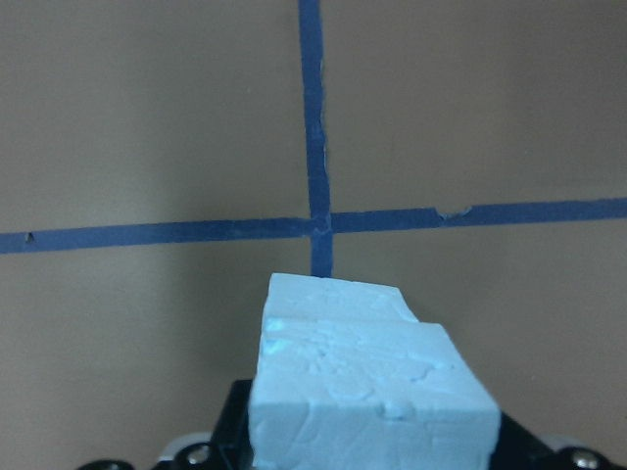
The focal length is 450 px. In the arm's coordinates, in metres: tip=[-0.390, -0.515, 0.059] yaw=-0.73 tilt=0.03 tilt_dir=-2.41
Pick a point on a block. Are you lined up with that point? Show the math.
Block: at (356, 392)
Spot straight below the gripper: (351, 399)
Gap right in the picture ~ -0.001 m
Gap up in the picture ~ 0.019 m
Picture right, in the arm's axes = (cos(yaw), sin(yaw)) = (cos(-0.73), sin(-0.73)) = (0.745, -0.667)
Picture up, in the arm's axes = (-sin(yaw), cos(yaw)) = (0.667, 0.745)
Move = gap right * picture right + gap up * picture up = -0.001 * (0.745, -0.667) + 0.019 * (0.667, 0.745) = (0.012, 0.015) m
New position = tip + move = (-0.390, -0.515) + (0.012, 0.015) = (-0.378, -0.500) m
Length of the move = sqrt(0.012**2 + 0.015**2) = 0.019 m
Lined up (within 0.02 m)? 0.019 < 0.02, so yes
